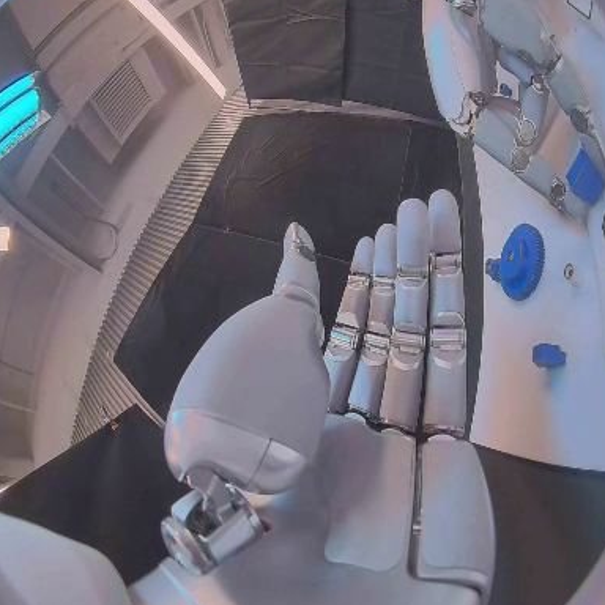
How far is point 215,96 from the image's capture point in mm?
1571

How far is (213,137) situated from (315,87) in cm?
81.2

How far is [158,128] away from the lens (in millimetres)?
1632

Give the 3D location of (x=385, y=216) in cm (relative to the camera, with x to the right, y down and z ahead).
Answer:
(32.8, -27.0, 77.6)

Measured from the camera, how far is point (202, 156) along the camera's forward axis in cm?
128.1

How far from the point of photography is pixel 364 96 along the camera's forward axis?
0.985 meters

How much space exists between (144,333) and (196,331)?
1.132ft

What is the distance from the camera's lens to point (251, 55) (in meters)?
0.912

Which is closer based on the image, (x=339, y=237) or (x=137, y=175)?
(x=339, y=237)

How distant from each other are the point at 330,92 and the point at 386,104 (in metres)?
0.340

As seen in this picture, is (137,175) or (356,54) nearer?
(356,54)

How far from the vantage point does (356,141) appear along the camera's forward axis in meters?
0.921

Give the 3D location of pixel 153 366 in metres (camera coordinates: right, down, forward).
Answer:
(-0.666, 0.237, 0.807)

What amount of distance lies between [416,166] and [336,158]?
1.250 ft

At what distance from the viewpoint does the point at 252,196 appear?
0.976 m

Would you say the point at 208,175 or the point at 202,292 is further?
the point at 208,175

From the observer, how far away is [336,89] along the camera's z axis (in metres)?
0.959
